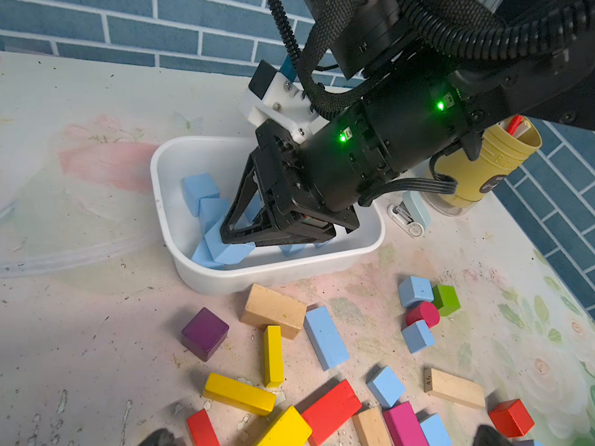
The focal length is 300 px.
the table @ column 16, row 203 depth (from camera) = 31.4 centimeters.
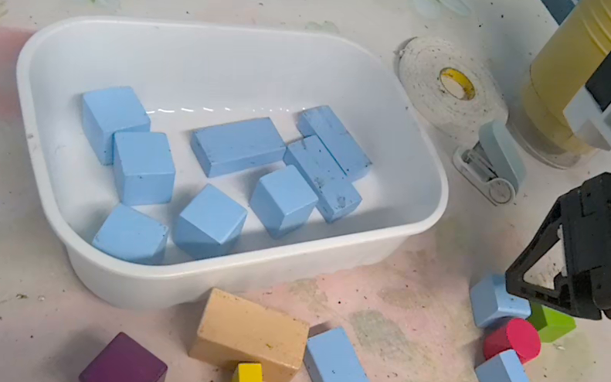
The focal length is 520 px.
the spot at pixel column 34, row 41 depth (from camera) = 30.1 centimeters.
